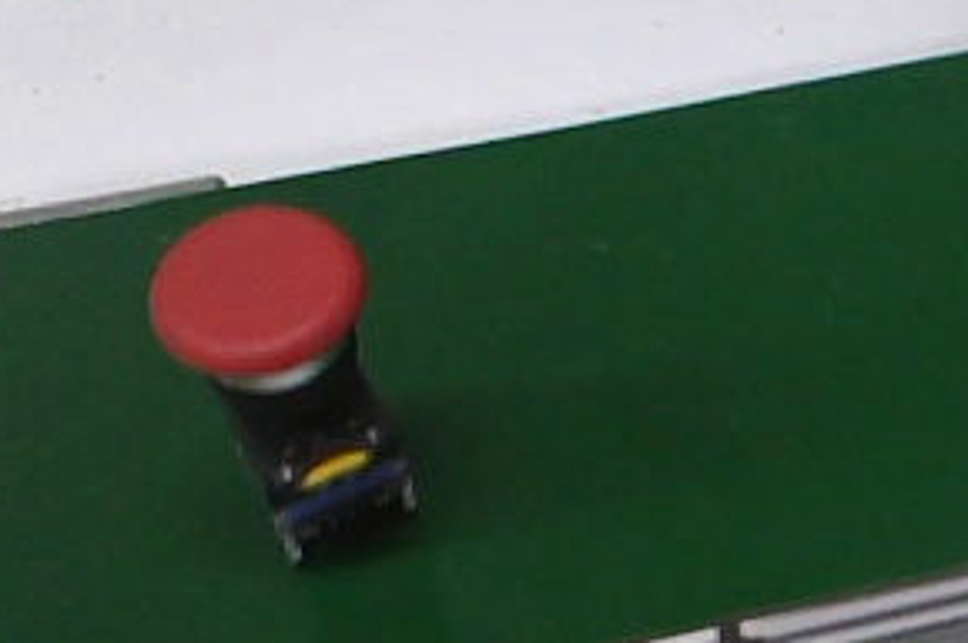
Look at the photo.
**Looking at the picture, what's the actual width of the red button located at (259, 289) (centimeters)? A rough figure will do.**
For the red button located at (259, 289), the width is 4 cm.

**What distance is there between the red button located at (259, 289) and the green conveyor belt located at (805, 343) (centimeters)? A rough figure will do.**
The direct distance between the red button located at (259, 289) and the green conveyor belt located at (805, 343) works out to 14 cm.

